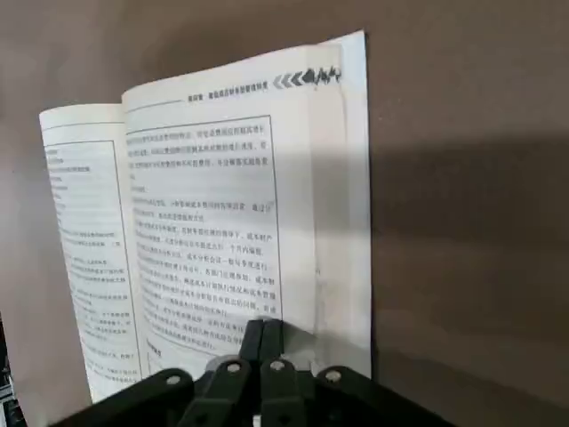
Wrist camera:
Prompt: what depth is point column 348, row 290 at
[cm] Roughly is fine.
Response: 13

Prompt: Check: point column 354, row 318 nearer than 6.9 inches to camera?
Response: Yep

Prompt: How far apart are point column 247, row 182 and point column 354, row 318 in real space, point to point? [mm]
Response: 72

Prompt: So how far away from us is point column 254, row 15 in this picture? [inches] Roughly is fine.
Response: 6

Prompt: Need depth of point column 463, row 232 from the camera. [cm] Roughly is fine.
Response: 10

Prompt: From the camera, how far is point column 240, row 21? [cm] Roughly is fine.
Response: 16

